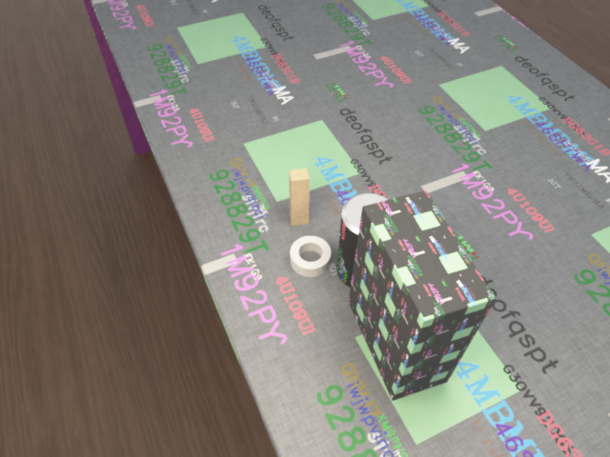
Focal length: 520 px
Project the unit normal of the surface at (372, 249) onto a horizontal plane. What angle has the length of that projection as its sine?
~90 degrees
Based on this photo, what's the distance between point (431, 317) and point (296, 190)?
~30cm
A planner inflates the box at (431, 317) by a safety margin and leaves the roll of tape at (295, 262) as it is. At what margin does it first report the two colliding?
~5cm
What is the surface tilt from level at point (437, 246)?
~0 degrees
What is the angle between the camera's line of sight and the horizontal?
~52 degrees
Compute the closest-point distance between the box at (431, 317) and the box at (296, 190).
~14cm
